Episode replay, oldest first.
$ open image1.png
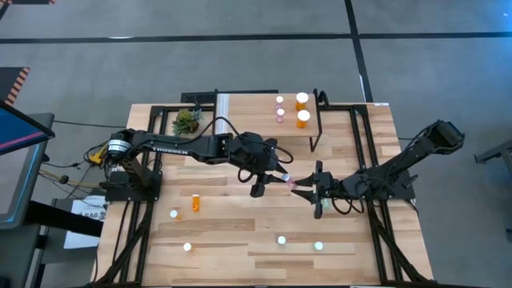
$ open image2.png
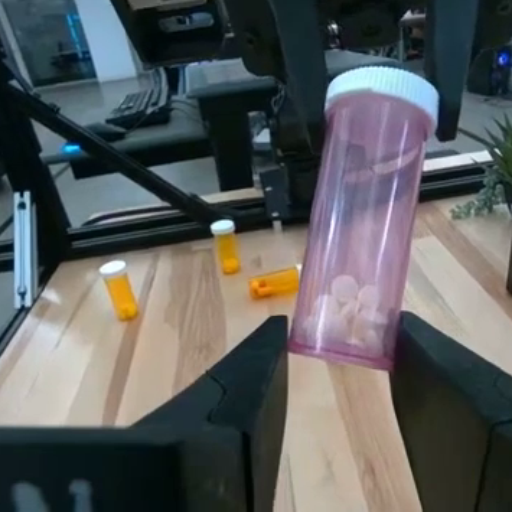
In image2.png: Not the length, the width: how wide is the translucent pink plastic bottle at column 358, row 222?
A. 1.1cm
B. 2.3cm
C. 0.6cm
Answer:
B
